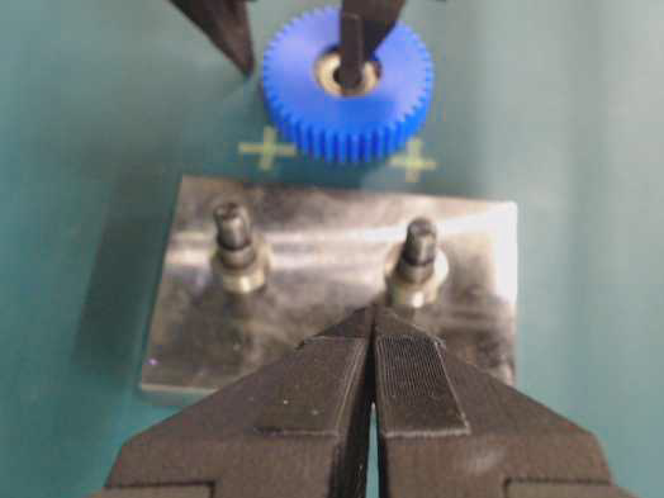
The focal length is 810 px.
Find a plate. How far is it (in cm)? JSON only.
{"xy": [331, 216], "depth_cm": 34.6}
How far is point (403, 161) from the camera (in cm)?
38.7
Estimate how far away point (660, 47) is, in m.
0.43
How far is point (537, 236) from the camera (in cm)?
37.3
